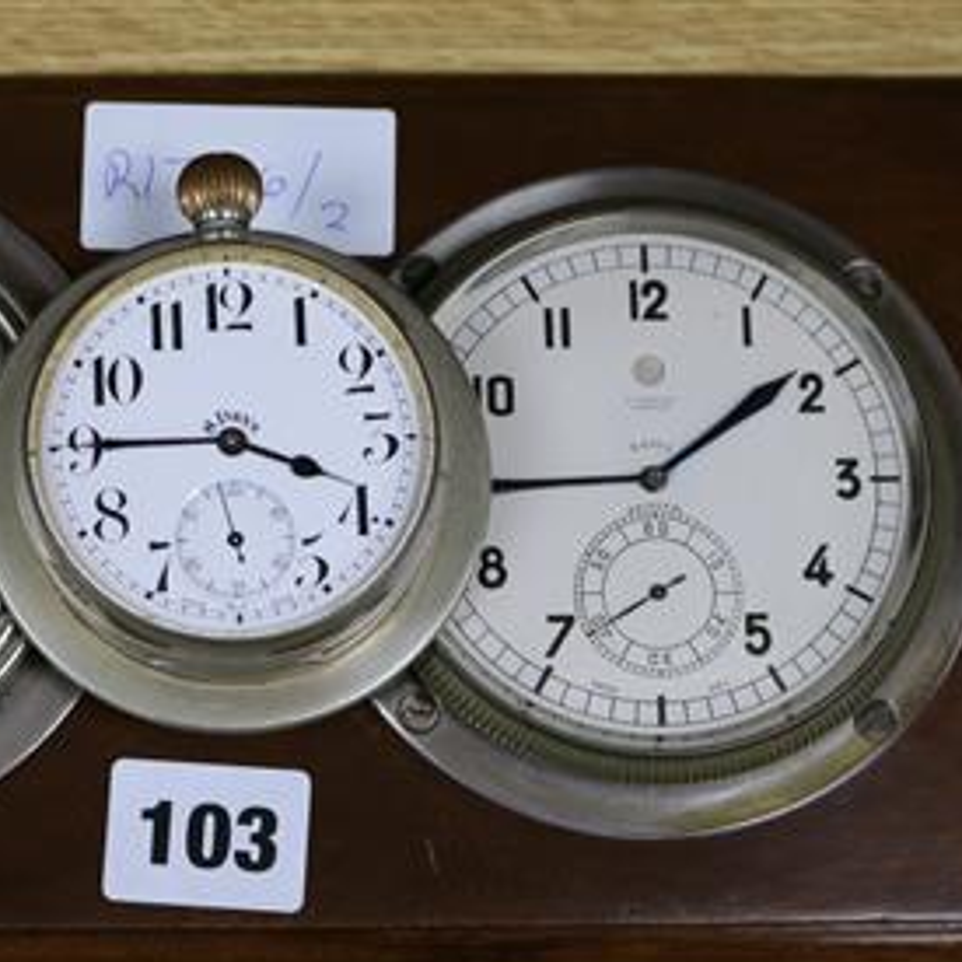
The z-distance from the camera to the dark wood plaque is 58 centimeters.
The z-distance from the camera to the clock white dial near [673, 484] is 59 centimeters.
The z-distance from the camera to the chrome clock bezel near [862, 673] is 59 centimeters.
The width of the clock white dial near [673, 484] is 9 centimeters.
